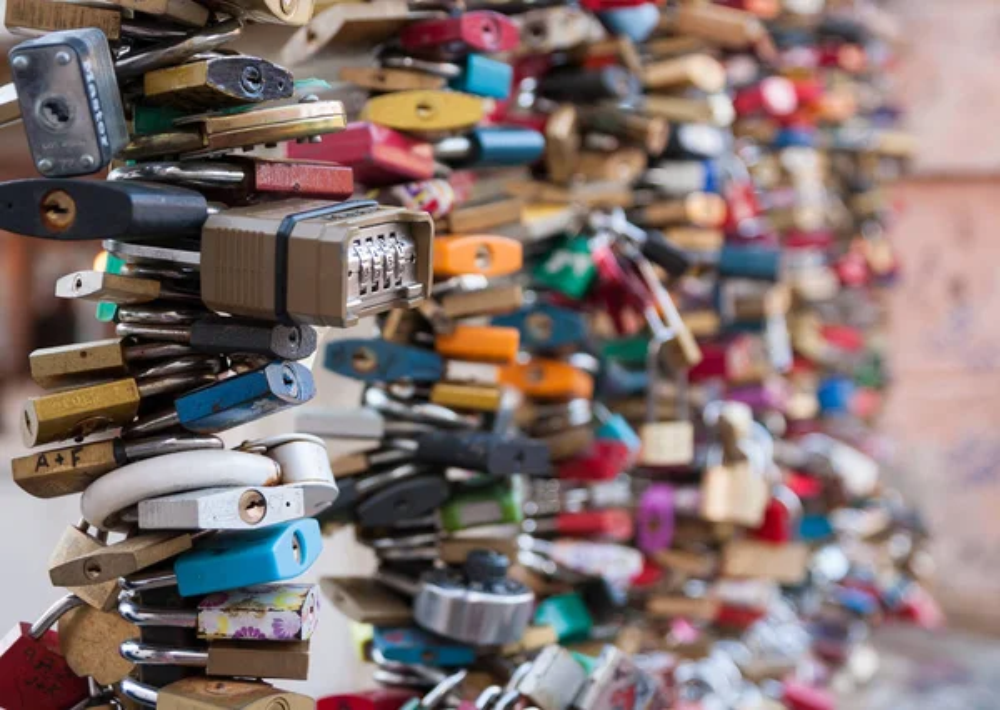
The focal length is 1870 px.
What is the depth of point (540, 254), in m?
0.836
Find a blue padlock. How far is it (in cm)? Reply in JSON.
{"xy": [249, 557], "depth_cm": 56.1}
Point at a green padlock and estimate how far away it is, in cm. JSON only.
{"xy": [482, 509], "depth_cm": 74.2}
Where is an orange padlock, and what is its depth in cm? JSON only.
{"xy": [549, 380], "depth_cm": 83.8}
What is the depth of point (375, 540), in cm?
74.7
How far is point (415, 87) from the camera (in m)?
0.719
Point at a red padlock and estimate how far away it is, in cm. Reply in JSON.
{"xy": [372, 154], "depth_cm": 67.6}
